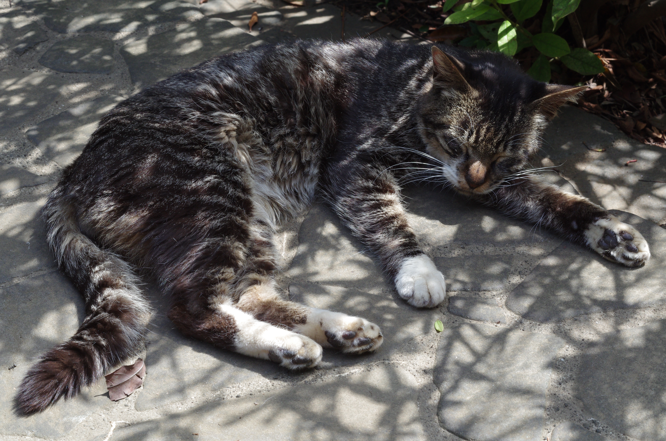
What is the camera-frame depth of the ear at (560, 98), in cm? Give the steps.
Edge pixels: (579, 86), (548, 120)
Physical size parallel to the image plane ≈ 4.0 cm
Size in pixels = √((579 − 548)² + (120 − 86)²) = 46 px
Focal length ≈ 1380 px
Depth = focal length × physical size ÷ size in pixels = 1380 × 4.0 ÷ 46 = 120.0 cm
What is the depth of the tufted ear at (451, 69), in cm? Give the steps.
Edge pixels: (432, 46), (469, 92)
Physical size parallel to the image plane ≈ 5.0 cm
Size in pixels = √((469 − 432)² + (92 − 46)²) = 59 px
Depth = focal length × physical size ÷ size in pixels = 1380 × 5.0 ÷ 59 = 116.9 cm
